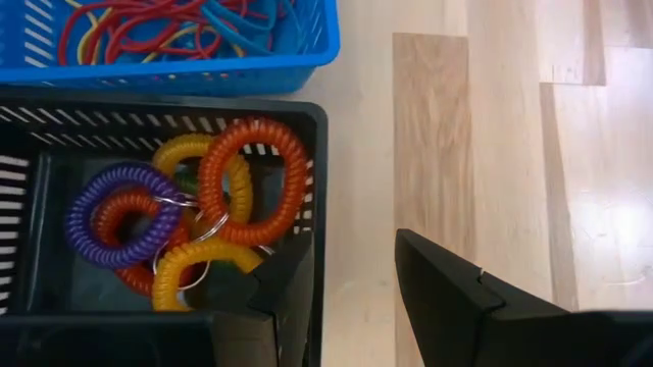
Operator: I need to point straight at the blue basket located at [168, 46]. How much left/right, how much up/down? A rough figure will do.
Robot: left: 10cm; up: 7cm
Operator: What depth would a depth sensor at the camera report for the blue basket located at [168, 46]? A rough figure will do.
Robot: about 17cm
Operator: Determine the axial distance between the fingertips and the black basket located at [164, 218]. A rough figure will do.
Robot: about 3cm
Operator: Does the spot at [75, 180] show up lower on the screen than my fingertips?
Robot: no
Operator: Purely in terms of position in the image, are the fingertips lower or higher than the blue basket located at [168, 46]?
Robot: lower
